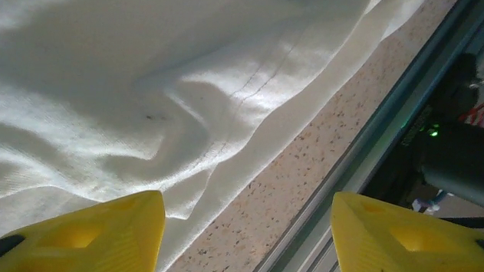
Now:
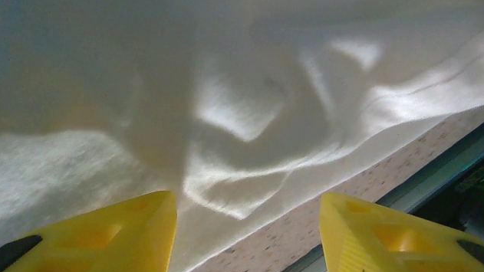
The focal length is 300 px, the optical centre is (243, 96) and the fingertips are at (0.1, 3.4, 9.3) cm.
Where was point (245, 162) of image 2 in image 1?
[153, 175]
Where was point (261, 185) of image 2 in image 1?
[188, 188]
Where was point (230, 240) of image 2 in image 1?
[185, 240]
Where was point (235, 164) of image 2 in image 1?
[146, 178]
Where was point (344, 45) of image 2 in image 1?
[190, 77]
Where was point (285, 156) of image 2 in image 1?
[183, 162]
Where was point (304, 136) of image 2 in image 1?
[192, 143]
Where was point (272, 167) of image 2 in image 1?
[176, 172]
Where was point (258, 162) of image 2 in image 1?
[165, 171]
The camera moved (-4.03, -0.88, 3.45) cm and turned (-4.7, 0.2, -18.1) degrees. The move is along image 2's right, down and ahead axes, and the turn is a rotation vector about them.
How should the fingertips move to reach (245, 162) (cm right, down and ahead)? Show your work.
Match in image 1: (153, 175)
Lens distortion: small
Without the rotation = (153, 175) rotated by (4.7, -0.2, 18.1) degrees = (137, 118)
Disparity in x = 137 - 245 = -108 px
Pixels from centre = 137 - 243 = -106 px
Depth = (focal length · move right - pixels from centre · move ahead) / disparity = (300 · (-4.03) - (-106) · 3.45) / (-108) = (-1209 - (-365.7)) / (-108) = -843.3 / (-108) = 7.8 cm
Right of the camera = (x - centre x) · depth / focal length = (245 - 243) · 7.8 / 300 = 0.1 cm
Down from the camera = (y - centre y) · depth / focal length = (162 - 96) · 7.8 / 300 = 1.7 cm
Offset = (right, down, depth) - fingertips = (0.1, 1.7, 7.8) - (0.1, 3.4, 9.3) = (0.0, -1.7, -1.5) cm
Between the fingers? no
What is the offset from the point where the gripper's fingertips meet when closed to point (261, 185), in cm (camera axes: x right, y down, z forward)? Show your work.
Match in image 1: (188, 188)
Lens distortion: small
Without the rotation = (188, 188) rotated by (4.7, -0.2, 18.1) degrees = (166, 141)
Disparity in x = 166 - 261 = -95 px
Pixels from centre = 166 - 243 = -77 px
Depth = (focal length · move right - pixels from centre · move ahead) / disparity = (300 · (-4.03) - (-77) · 3.45) / (-95) = (-1209 - (-265.65)) / (-95) = -943.35 / (-95) = 9.9 cm
Right of the camera = (x - centre x) · depth / focal length = (261 - 243) · 9.9 / 300 = 0.6 cm
Down from the camera = (y - centre y) · depth / focal length = (185 - 96) · 9.9 / 300 = 2.9 cm
Offset = (right, down, depth) - fingertips = (0.6, 2.9, 9.9) - (0.1, 3.4, 9.3) = (0.5, -0.5, 0.6) cm
Between the fingers? maybe
